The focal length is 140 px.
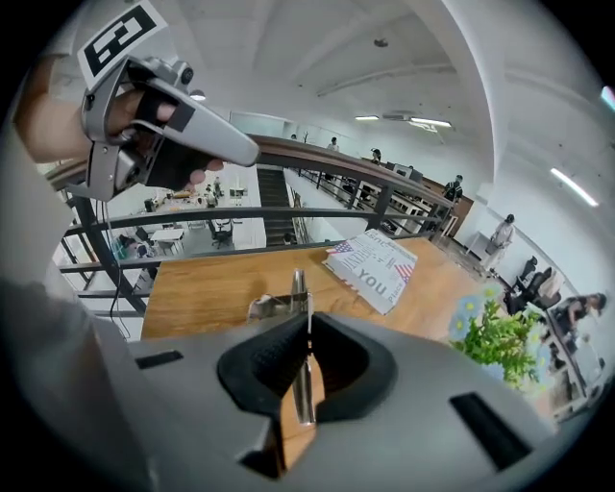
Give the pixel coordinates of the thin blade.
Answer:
[299, 286]

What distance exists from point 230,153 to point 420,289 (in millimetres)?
460

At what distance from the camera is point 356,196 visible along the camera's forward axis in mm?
2598

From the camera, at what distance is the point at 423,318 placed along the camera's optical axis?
0.241 m

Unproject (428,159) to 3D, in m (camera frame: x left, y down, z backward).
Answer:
(-3.692, -2.625, -3.432)

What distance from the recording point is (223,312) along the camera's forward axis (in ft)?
0.586

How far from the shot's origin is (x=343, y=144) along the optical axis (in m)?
5.007

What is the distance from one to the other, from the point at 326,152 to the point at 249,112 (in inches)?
220.41

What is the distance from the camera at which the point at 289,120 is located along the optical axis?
160.98 inches

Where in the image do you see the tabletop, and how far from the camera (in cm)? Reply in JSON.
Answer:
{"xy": [202, 278], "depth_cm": 21.0}

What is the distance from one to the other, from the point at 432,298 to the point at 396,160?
18.326ft

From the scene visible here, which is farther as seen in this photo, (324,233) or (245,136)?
(324,233)

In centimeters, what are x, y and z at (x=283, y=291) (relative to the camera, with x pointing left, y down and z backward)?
(4.7, 8.5, -23.6)

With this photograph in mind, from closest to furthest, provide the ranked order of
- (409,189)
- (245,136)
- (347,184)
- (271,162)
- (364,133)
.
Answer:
1. (245,136)
2. (271,162)
3. (409,189)
4. (347,184)
5. (364,133)

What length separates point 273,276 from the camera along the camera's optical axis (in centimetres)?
25.7

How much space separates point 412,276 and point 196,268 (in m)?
0.519

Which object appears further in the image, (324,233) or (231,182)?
(231,182)

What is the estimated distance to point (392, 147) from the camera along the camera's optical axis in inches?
162.55

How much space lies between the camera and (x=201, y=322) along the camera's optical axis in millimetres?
157
